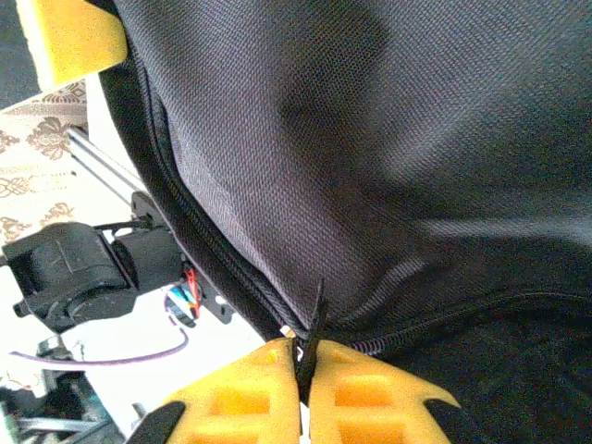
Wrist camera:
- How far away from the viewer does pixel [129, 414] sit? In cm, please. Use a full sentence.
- Relative to the camera, pixel [129, 414] sits at a depth of 68.8 cm.
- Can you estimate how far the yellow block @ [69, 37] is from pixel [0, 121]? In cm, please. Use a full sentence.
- The real-world distance between pixel [0, 121] and the yellow block @ [69, 37] is approximately 50.6 cm.
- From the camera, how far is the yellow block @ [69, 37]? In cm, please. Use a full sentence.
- In camera coordinates, the yellow block @ [69, 37] has a depth of 12.1 cm.
